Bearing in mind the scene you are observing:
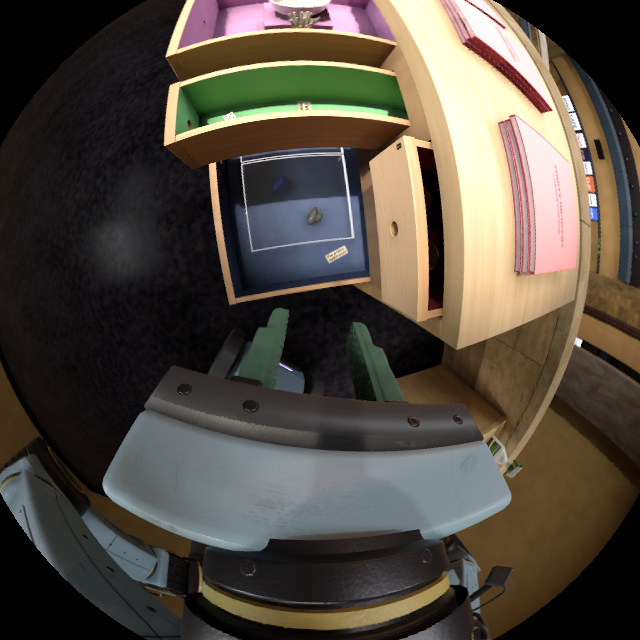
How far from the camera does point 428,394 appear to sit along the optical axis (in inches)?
44.97

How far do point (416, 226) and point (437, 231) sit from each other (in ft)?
0.496

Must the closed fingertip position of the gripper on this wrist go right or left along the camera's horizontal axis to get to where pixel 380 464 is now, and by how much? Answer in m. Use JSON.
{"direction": "right", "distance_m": 0.016}

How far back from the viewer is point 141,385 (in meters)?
1.139

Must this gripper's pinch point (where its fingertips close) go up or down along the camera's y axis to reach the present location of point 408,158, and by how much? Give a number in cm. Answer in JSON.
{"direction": "up", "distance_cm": 19.1}

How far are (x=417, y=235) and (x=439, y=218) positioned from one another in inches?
6.28

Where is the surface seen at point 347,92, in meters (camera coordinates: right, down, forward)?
(0.046, -0.384, 0.224)

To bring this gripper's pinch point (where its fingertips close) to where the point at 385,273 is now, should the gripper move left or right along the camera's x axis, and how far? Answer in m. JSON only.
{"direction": "right", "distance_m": 0.103}

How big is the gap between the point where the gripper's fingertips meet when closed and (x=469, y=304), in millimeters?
195

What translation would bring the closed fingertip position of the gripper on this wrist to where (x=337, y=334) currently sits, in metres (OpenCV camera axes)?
(0.103, 0.079, 1.115)

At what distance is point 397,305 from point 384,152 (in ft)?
0.730

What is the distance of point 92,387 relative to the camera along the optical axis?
3.450 ft

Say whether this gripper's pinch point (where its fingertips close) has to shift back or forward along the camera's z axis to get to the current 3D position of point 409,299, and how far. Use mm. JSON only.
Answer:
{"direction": "forward", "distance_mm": 118}

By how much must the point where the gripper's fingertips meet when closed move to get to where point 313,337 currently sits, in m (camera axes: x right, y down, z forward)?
(-0.036, 0.094, 1.094)

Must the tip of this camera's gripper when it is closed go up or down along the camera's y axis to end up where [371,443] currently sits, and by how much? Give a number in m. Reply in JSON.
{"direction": "down", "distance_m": 0.028}

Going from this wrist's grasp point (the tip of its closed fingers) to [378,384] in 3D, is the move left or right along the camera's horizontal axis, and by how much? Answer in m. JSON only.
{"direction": "right", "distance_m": 0.028}

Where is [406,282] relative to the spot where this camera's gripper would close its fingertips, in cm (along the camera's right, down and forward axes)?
(11.5, -5.5, 11.7)

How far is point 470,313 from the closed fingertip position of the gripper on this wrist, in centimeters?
20.1

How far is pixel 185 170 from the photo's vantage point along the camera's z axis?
80.4cm

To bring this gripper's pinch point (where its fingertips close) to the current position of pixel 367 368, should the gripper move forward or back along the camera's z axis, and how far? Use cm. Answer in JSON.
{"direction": "back", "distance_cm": 4.7}
